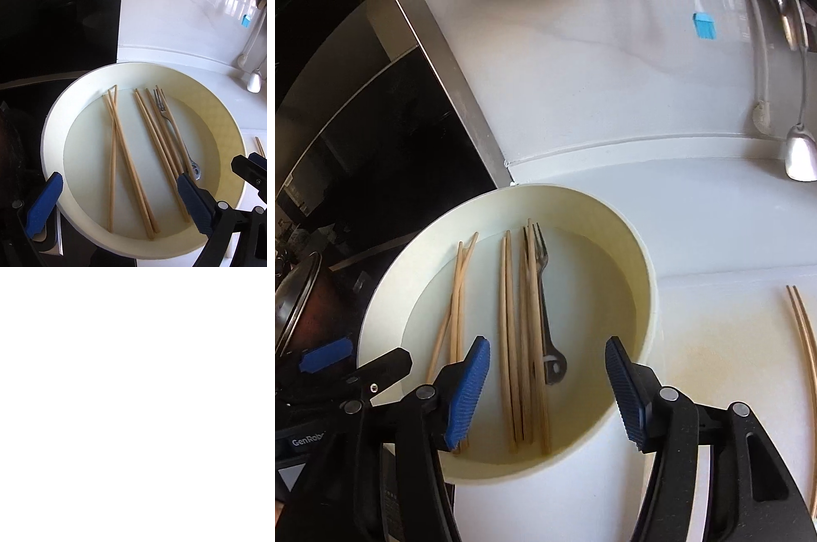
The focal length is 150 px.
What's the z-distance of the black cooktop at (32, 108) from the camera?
25.9 centimetres
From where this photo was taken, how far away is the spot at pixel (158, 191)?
19.2 centimetres
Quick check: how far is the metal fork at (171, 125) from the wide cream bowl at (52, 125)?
18.7 centimetres
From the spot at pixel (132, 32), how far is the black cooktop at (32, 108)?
30.7 centimetres
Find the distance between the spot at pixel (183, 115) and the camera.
27.1 centimetres
